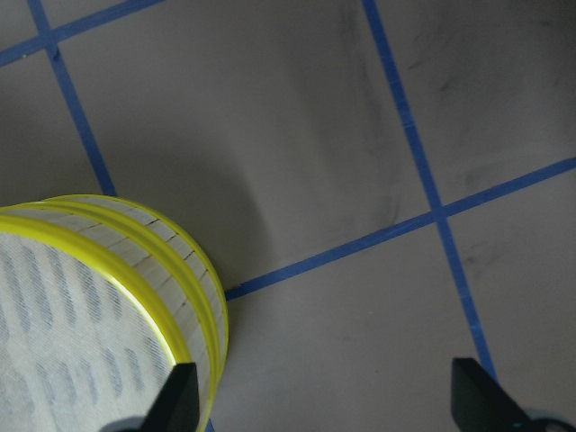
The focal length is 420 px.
**Find the distance between point (315, 409) and the camera.
(A) 217 mm
(B) 579 mm
(C) 946 mm
(D) 354 mm**
(D) 354 mm

**How far is point (48, 206) from where the picture was taken?
(A) 239 mm
(B) 417 mm**
(A) 239 mm

**Distance of point (48, 206) relative to point (197, 117)?
(A) 130 mm
(B) 229 mm
(C) 74 mm
(D) 42 mm**
(A) 130 mm

